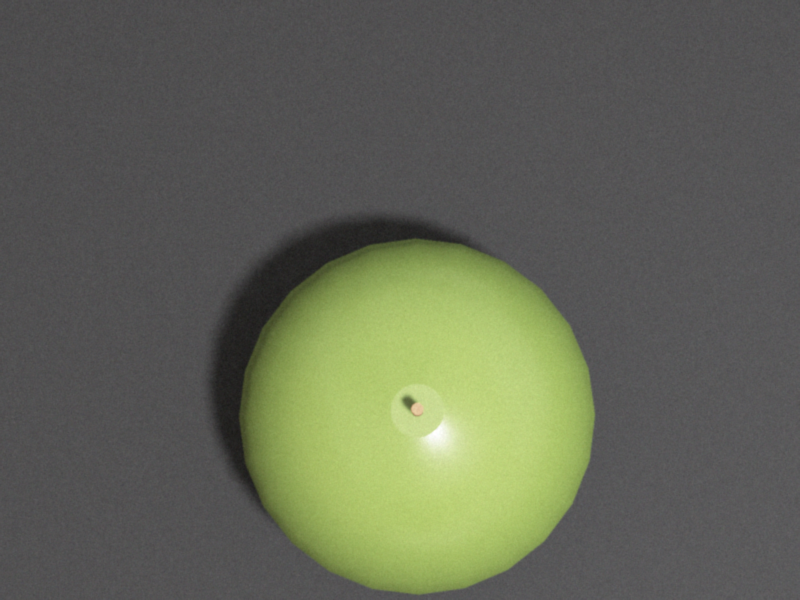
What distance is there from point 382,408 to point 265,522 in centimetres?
8.1

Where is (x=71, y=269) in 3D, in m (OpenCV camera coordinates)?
(-0.078, -0.007, 0.712)

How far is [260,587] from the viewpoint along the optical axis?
2.317 feet

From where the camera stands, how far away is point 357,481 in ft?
2.096

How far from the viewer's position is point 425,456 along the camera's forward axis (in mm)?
636

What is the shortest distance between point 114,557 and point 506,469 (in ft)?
0.374

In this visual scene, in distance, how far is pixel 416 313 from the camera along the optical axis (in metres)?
0.642

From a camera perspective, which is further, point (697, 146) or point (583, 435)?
point (697, 146)

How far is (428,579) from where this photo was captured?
654mm

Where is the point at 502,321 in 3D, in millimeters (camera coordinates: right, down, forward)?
(22, 5, 646)

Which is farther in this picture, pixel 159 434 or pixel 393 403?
pixel 159 434

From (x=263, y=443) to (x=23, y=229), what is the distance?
9.7cm

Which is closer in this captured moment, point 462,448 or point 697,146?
point 462,448

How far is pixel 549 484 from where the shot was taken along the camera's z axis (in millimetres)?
649

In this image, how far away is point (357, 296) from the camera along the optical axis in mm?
648

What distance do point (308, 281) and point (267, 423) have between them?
36mm

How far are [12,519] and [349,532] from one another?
0.102 metres

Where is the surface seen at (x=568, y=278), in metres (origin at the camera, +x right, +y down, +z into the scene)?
(0.040, -0.005, 0.711)

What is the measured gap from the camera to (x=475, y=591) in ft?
2.316

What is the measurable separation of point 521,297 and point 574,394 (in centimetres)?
2.4

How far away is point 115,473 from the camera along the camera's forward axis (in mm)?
708
